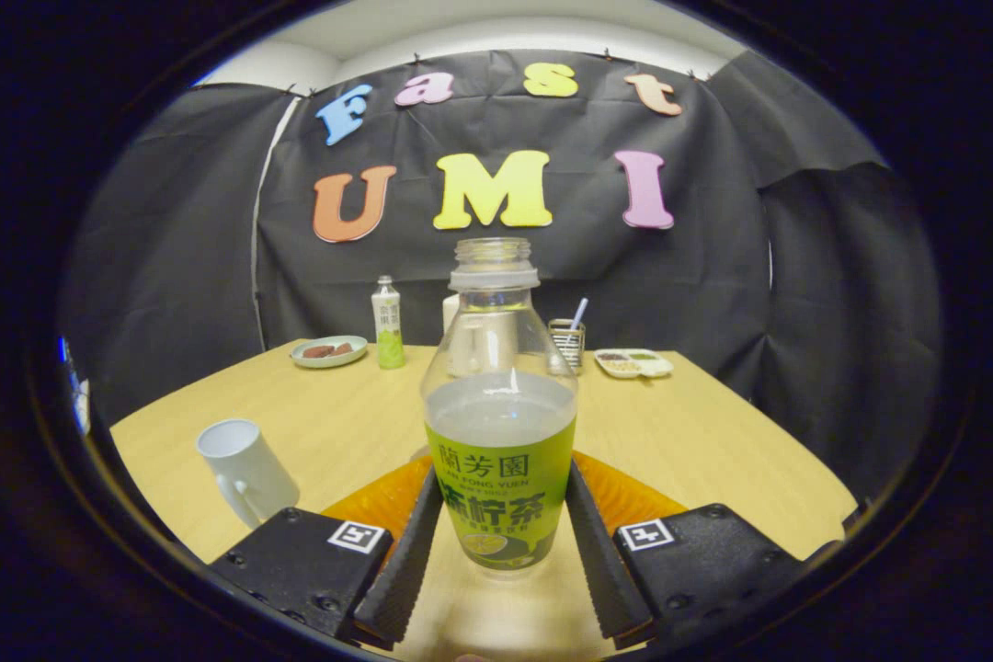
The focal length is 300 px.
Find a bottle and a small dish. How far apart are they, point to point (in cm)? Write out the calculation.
Bottle: at (499, 401), depth ~ 9.6 cm
Small dish: at (626, 364), depth ~ 58.2 cm
Offset across the image ~ 25.8 cm
Depth offset = 58.2 - 9.6 = 48.6 cm
Straight-line distance = sqrt(offset across the image**2 + depth offset**2) = sqrt(25.8**2 + 48.6**2) = 55.0 cm
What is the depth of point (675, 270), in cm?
70.2
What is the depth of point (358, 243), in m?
0.796
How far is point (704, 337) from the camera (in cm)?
71.5
